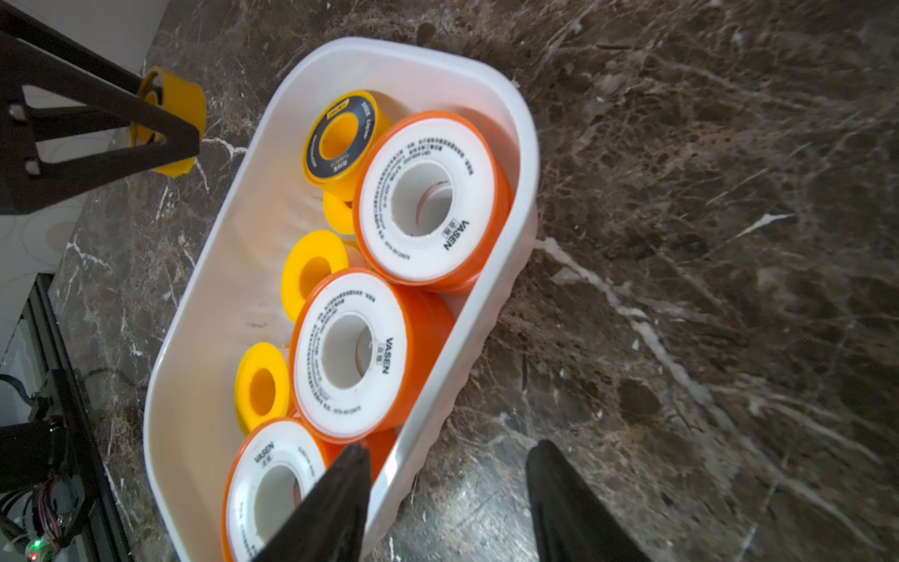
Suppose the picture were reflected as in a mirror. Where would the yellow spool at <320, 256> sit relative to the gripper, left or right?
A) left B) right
B
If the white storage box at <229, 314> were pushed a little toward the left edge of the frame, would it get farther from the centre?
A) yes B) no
A
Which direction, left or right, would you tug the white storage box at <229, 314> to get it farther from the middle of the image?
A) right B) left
B
